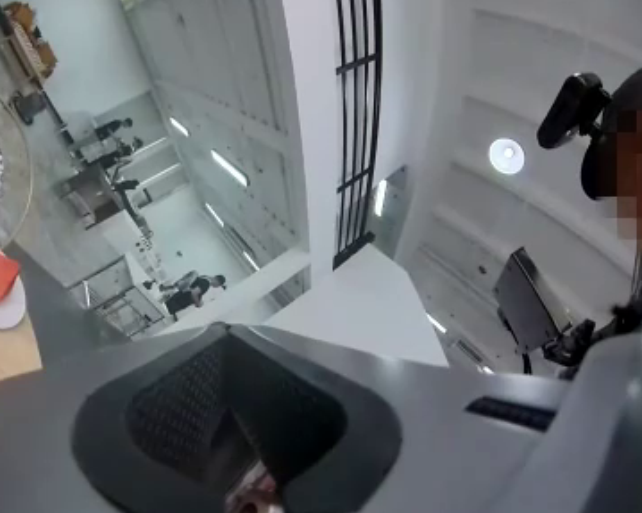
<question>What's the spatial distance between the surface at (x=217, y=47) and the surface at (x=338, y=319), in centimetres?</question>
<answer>366.5 cm</answer>
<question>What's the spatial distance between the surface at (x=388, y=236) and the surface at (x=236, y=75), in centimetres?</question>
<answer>438.9 cm</answer>
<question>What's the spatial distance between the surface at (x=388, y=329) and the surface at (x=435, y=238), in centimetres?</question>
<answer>333.2 cm</answer>
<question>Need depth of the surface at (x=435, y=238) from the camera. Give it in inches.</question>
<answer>246.5 in</answer>
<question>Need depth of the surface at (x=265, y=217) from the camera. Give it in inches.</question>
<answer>170.5 in</answer>
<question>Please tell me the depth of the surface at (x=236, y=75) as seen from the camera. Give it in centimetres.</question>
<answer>246.1 cm</answer>
